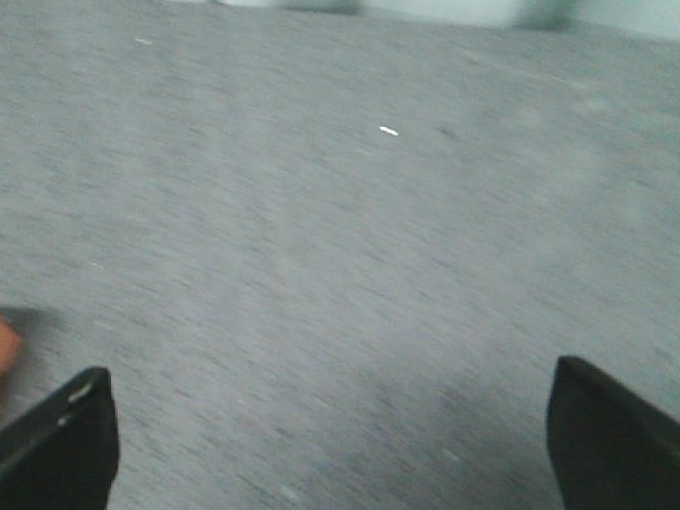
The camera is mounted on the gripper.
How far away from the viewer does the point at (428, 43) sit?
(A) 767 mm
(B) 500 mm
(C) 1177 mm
B

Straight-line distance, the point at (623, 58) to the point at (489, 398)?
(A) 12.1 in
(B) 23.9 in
A

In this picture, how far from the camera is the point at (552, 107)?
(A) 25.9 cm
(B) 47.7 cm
B

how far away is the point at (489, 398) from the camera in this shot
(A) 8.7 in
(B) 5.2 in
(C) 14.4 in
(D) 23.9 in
C

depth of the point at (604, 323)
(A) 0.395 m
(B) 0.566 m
A

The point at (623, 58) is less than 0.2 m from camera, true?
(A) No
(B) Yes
A

